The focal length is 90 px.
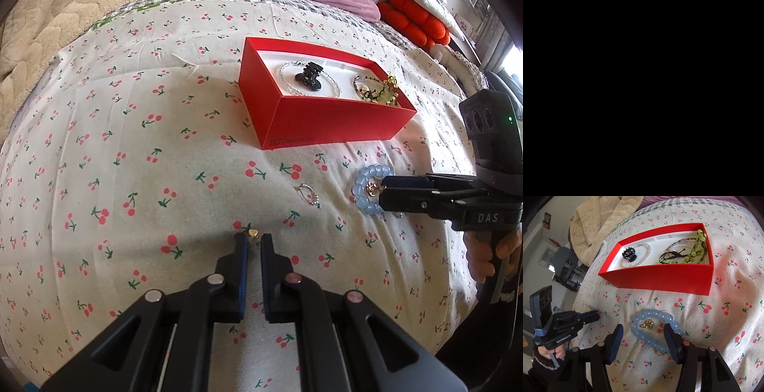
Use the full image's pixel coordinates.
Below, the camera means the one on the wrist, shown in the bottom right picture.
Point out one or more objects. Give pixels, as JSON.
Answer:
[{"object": "blue bead bracelet", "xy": [655, 329]}]

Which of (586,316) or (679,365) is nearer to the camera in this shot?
(679,365)

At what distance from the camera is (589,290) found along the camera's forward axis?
11.50 inches

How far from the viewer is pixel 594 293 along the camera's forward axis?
243 mm

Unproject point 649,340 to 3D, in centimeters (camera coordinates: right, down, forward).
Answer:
(0.7, 5.4, 12.2)

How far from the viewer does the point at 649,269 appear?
0.313 ft

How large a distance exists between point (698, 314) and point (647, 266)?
0.081 meters

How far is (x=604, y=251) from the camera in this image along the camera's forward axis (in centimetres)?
40.7

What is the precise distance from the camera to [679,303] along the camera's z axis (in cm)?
11.6

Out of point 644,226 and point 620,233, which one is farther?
point 620,233

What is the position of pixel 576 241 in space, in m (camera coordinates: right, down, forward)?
(-0.621, -0.558, 0.542)

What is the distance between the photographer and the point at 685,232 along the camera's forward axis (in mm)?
102

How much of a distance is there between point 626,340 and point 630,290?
0.091 metres

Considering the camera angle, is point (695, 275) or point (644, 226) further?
point (644, 226)

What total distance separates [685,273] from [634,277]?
69 mm

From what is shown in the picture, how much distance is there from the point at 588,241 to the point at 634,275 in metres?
0.716

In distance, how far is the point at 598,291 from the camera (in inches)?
8.98

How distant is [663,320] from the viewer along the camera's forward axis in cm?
12.0
